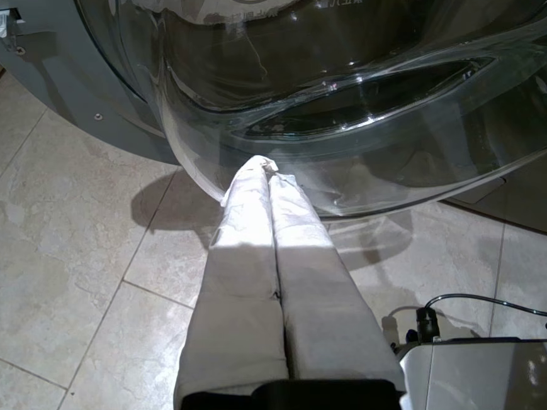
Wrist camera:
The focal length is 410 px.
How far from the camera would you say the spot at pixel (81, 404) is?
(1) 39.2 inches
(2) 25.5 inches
(2) 25.5 inches

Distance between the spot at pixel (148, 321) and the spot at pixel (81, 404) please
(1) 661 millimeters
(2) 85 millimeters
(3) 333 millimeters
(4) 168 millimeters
(4) 168 millimeters

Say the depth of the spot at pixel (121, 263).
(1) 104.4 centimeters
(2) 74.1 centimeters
(2) 74.1 centimeters

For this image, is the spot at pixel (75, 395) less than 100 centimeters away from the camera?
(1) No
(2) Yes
(2) Yes

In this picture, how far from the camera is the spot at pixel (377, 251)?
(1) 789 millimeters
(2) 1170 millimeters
(1) 789 millimeters

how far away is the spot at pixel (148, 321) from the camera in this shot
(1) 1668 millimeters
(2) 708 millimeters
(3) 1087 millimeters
(2) 708 millimeters

